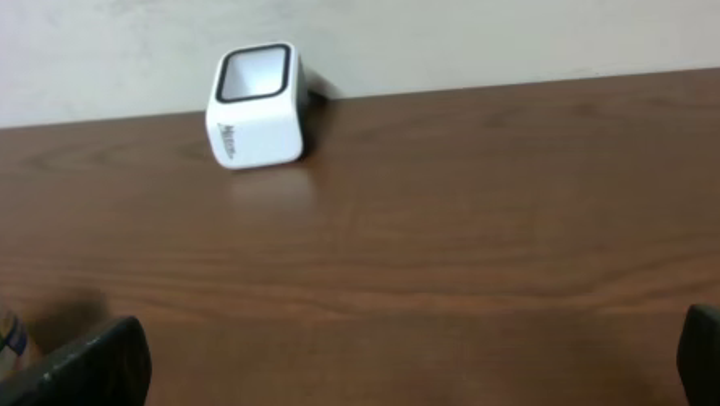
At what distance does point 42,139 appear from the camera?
0.672 metres

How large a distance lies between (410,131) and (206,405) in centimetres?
30.7

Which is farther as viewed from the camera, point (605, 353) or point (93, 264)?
point (93, 264)

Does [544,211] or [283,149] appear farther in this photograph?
[283,149]

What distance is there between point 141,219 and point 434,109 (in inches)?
11.69

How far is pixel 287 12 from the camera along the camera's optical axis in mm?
570

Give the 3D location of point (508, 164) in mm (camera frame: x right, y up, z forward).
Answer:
(125, 33, 430)

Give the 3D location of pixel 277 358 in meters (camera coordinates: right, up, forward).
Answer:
(-0.047, -0.090, 0.317)

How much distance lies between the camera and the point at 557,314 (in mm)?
297

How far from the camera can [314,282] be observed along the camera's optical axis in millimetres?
362

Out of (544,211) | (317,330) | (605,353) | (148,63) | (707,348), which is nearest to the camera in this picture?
(707,348)

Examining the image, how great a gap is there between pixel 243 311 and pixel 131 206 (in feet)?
0.670

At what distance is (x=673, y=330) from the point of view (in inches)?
10.68

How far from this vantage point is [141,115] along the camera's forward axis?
68.1 centimetres

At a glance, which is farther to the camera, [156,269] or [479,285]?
[156,269]

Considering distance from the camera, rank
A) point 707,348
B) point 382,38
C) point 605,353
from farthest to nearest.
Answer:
point 382,38, point 605,353, point 707,348

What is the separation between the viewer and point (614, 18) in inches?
19.56

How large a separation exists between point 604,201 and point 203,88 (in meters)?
0.482

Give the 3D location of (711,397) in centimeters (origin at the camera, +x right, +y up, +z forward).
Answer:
(5.8, -3.2, 8.4)

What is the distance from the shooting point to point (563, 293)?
308 millimetres

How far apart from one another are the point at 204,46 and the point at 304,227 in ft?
1.032

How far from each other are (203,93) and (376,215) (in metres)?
0.348

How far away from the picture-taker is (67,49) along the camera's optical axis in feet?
2.158
